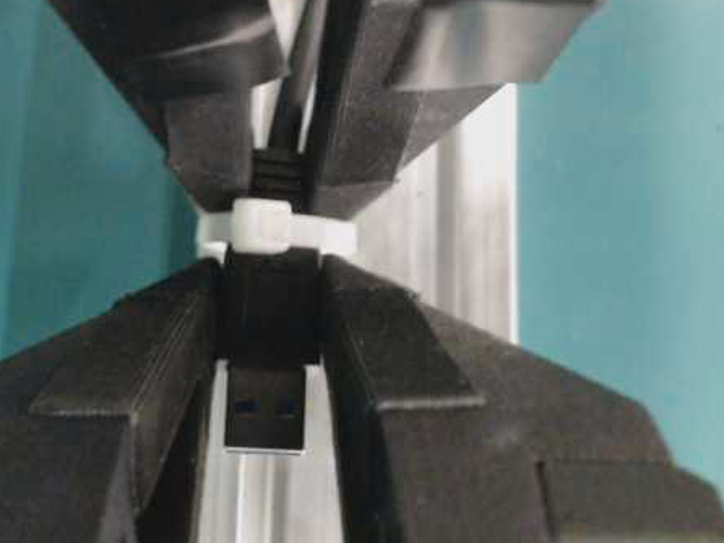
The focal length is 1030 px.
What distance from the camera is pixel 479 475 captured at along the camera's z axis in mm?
79

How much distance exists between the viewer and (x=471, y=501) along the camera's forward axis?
3.01 inches

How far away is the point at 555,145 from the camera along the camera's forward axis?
21.9cm

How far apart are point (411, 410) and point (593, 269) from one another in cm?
13.5

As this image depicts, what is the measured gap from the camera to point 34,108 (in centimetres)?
21.2

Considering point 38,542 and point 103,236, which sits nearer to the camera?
point 38,542

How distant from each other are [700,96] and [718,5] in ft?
0.066

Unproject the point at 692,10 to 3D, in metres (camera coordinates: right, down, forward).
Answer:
(0.070, -0.055, 0.222)

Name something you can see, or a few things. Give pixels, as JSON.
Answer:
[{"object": "white ring", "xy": [275, 233]}]

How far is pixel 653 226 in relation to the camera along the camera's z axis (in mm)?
218

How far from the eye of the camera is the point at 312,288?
0.156 meters

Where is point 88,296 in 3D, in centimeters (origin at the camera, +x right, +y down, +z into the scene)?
(-5.5, 0.5, 20.7)

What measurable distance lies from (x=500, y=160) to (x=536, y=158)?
16mm

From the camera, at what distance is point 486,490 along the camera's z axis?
0.255 ft

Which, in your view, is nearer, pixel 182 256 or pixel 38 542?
pixel 38 542

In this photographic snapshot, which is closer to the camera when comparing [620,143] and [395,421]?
[395,421]

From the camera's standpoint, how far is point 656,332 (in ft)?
0.703
